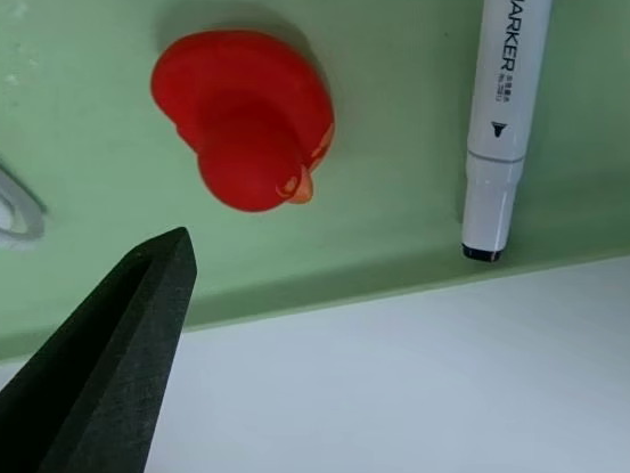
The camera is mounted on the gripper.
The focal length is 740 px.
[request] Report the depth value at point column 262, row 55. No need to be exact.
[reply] Roughly 20 cm.
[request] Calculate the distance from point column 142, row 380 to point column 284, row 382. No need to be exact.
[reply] Roughly 22 cm.
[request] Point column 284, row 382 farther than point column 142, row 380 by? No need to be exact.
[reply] Roughly 21 cm.
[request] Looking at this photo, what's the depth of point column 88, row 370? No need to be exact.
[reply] Roughly 9 cm.
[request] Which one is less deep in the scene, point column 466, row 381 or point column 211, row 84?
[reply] Point column 211, row 84.
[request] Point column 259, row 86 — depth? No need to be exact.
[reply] Roughly 20 cm.
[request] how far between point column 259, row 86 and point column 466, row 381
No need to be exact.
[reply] Roughly 14 cm.
